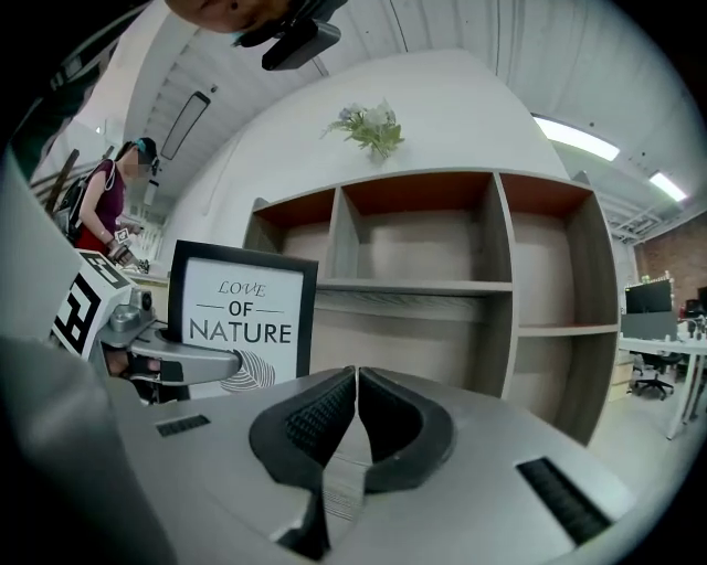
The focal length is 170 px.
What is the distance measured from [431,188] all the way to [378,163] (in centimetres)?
26.2

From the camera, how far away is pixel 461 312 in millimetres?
328

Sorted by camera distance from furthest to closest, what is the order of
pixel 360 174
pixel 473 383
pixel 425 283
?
pixel 360 174
pixel 473 383
pixel 425 283

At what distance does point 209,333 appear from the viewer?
0.472 ft

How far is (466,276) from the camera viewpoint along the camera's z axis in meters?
0.348

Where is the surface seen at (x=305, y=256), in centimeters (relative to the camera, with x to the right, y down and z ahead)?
(-16.3, -8.6, 53.6)

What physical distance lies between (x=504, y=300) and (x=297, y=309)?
13.01 inches

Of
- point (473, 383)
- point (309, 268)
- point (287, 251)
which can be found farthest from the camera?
point (287, 251)

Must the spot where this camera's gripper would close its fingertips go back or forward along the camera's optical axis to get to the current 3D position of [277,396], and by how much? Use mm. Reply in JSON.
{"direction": "back", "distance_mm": 44}

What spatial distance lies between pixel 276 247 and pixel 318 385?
58.8 centimetres

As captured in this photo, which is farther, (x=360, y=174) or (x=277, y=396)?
(x=360, y=174)

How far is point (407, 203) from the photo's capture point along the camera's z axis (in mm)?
395

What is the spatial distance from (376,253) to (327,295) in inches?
6.85

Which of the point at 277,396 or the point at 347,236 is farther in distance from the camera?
the point at 347,236

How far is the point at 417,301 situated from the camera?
36.3cm

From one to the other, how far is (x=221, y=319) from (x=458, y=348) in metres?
0.432

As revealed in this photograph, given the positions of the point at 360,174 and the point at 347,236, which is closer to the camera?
the point at 347,236

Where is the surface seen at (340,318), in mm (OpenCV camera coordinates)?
(-37, 97, 440)

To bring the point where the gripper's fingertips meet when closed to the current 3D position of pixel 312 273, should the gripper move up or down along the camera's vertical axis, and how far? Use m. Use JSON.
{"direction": "up", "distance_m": 0.065}

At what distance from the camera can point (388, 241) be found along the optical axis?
433mm

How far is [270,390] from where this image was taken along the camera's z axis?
68mm

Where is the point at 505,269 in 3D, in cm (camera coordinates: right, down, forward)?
(26.4, -2.2, 23.3)

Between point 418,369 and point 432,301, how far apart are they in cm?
16.3

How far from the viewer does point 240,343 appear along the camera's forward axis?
0.161 metres

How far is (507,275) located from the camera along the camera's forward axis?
22.5cm

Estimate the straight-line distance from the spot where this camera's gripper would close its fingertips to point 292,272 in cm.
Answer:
13.0

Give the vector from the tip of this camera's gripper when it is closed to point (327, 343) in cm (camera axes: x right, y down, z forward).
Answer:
(-6.8, 11.8, 33.7)
